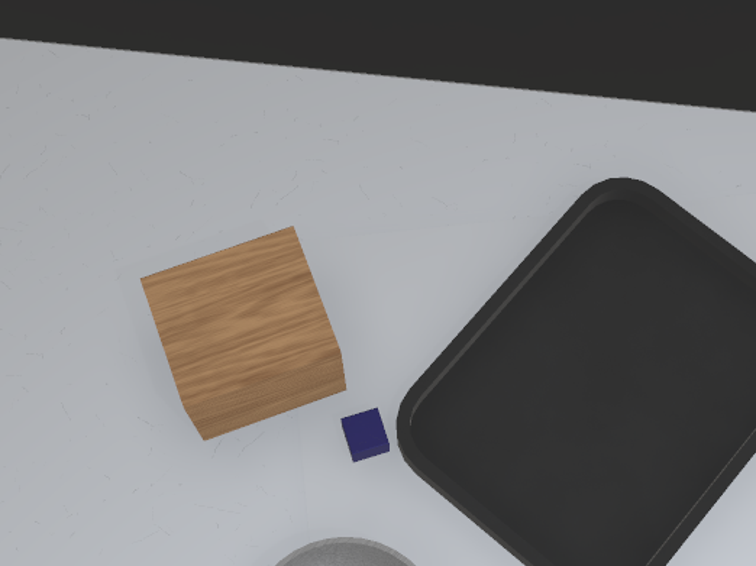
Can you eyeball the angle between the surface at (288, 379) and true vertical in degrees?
0°.
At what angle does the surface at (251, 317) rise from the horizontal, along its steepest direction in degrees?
0°.
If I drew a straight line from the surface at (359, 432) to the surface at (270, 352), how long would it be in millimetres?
77 millimeters.
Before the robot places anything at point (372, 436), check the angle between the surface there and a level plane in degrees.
0°.
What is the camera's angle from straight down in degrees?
20°.
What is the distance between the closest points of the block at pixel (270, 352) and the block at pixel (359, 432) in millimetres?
20 millimeters.
